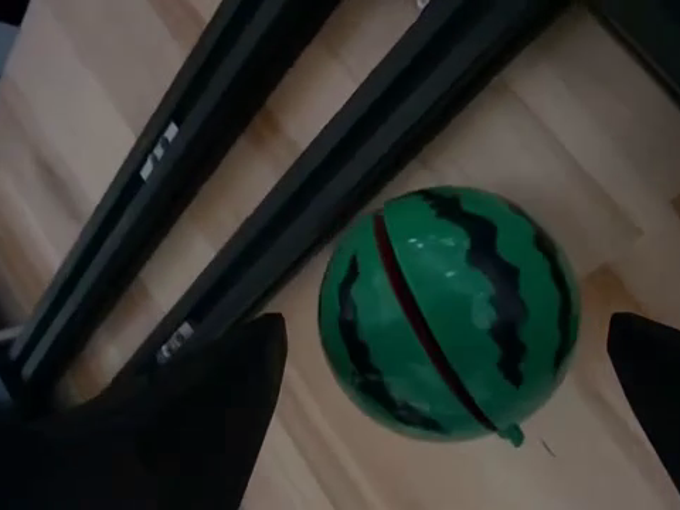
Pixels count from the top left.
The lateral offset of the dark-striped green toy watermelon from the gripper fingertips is 0.2 centimeters left.
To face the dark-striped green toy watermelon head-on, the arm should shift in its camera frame up.
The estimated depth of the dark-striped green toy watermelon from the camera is 8.9 centimeters.
